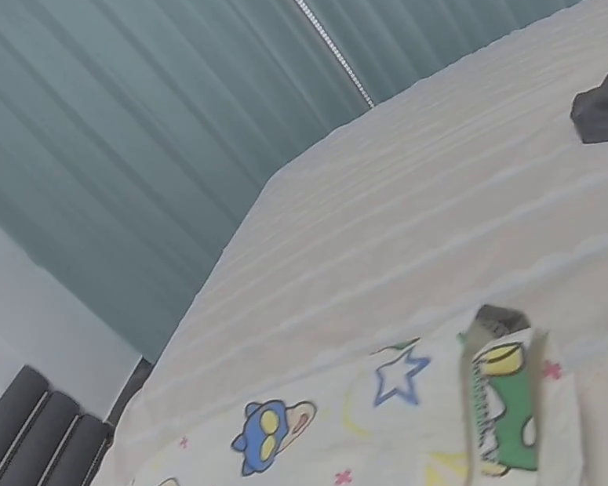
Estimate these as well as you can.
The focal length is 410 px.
The surface at column 534, row 219 is how far from the camera in millimetres? Roughly is fine.
269
Tell me whether the surface at column 201, row 359 is closer to the camera than the surface at column 227, row 189.
Yes.
For this photo, is the surface at column 122, row 53 or the surface at column 161, row 423 closer to the camera?
surface at column 161, row 423
What's the depth to the surface at column 126, row 196 in millimetres? Roughly is fine.
1786
